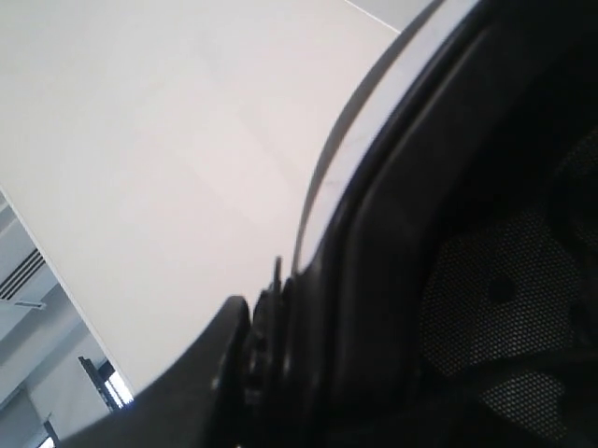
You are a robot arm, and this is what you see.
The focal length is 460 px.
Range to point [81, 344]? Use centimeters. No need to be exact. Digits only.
254
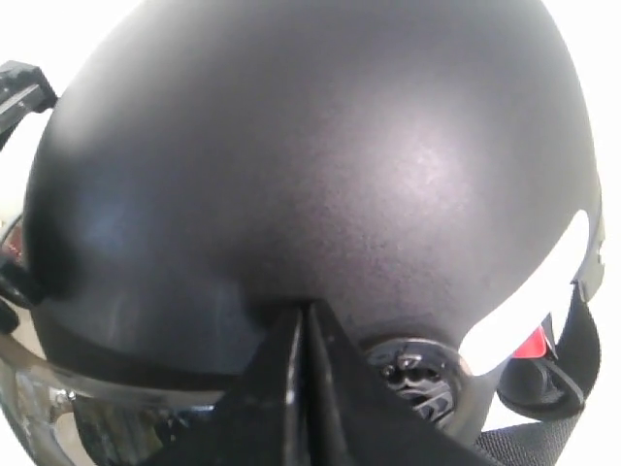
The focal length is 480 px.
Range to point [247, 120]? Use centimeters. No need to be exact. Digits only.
12
